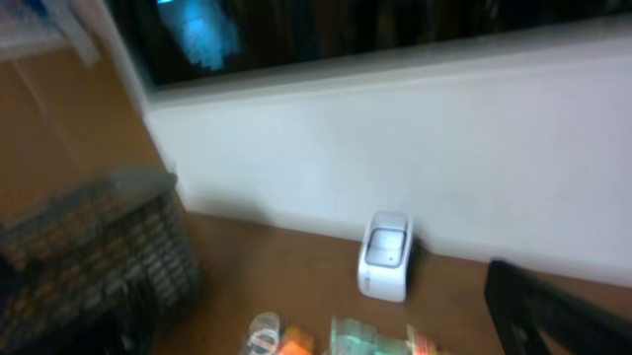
Is the point at (16,179) nearer to the camera than the point at (493,192), or the other way round?
Options: the point at (16,179) | the point at (493,192)
the point at (493,192)
Give me the range from the camera to the point at (437,70).
Options: 49.3 centimeters | 27.5 centimeters
49.3 centimeters
Measure the point at (227,270) to the point at (196,290), straight line.
Options: 16.2 centimeters | 9.1 centimeters
9.1 centimeters
Tell me the distance from the viewpoint to the point at (81,77).
Options: 91.7 centimeters | 22.8 centimeters | 45.7 centimeters
91.7 centimeters
Find the distance between the point at (142,208) and the camera.
Options: 16.3 centimeters | 8.8 centimeters | 56.2 centimeters | 30.3 centimeters
56.2 centimeters
How far away does the point at (227,270) sit from the point where this was shot?
Options: 111.1 centimeters | 77.5 centimeters
77.5 centimeters
Is the point at (196,290) out past 34 centimeters from the camera?
Options: Yes | No
Yes
